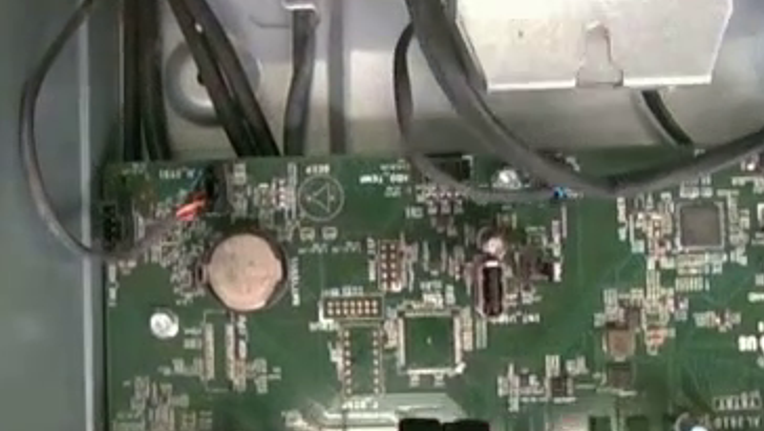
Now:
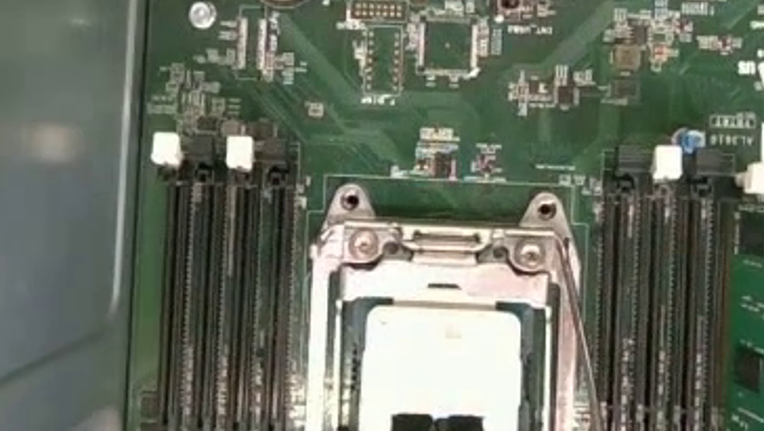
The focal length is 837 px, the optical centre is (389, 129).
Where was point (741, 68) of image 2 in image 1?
[742, 344]
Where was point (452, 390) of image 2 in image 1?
out of view
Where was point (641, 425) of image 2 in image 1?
out of view
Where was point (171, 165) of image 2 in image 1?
out of view
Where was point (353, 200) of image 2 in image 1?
out of view
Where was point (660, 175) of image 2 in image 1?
out of view
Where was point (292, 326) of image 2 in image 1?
out of view
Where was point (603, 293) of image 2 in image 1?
out of view
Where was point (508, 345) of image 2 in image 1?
out of view
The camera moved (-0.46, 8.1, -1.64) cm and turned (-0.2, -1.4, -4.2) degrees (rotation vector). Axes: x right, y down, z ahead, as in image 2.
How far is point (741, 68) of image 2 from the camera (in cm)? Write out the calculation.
Match in image 1: (742, 344)
Lens distortion: small
With the camera's turn undone = (742, 344) rotated by (0.2, 1.4, 4.2) degrees = (749, 369)
Disparity in y = 369 − 68 = 301 px
Pixels from centre = 369 − 129 = 240 px
Depth = (focal length × move down − pixels from centre × move ahead) ÷ disparity = (837 × 8.1 − 240 × (-1.64)) ÷ 301 = (6779.7 − (-393.6)) ÷ 301 = 7173.3 ÷ 301 = 23.8 cm
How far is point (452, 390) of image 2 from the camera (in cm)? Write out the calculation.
Match in image 1: out of view, so can't triangulate
Depth ≈ 22.8 cm
